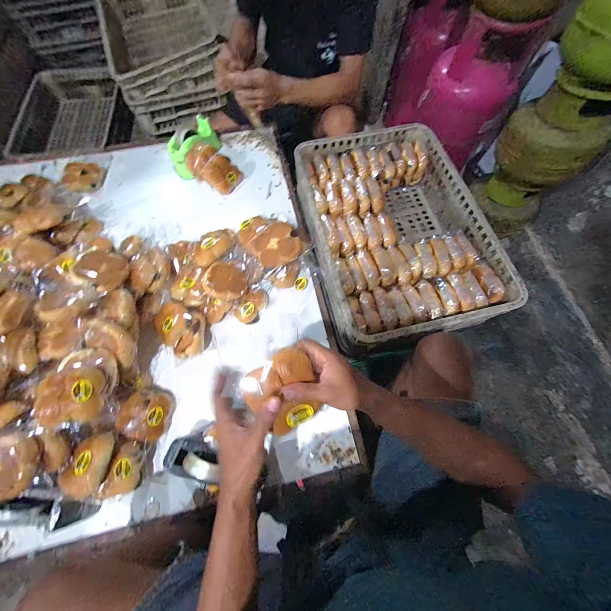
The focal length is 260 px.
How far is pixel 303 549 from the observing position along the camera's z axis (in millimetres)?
543

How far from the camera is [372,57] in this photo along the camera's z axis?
3.579ft

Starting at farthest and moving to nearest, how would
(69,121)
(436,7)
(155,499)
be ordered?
(69,121), (436,7), (155,499)

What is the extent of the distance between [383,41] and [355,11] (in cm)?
46.4

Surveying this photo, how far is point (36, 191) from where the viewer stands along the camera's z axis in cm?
82.6

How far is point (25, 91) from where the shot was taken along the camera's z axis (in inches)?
44.59

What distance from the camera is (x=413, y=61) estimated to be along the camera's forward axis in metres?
1.073

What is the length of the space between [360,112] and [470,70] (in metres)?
0.545

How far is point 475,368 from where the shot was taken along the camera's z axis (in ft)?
2.923

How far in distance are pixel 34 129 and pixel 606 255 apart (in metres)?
2.172

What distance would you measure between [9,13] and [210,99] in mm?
834

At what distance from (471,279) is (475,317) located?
109 mm

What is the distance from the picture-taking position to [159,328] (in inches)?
26.72

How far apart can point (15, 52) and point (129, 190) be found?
2.937ft

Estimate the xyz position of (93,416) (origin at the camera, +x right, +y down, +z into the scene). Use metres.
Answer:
(-0.432, 0.225, 0.536)

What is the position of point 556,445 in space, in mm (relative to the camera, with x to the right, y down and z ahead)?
(770, 428, 809)

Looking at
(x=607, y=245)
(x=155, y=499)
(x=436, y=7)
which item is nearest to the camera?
(x=155, y=499)

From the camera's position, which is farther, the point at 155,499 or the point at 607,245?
the point at 607,245

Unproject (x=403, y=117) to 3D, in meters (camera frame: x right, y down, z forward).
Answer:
(0.458, -0.876, 1.228)

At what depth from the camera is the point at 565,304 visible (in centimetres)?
92.8

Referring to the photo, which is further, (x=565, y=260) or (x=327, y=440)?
(x=565, y=260)

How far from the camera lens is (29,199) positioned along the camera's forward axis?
0.814m
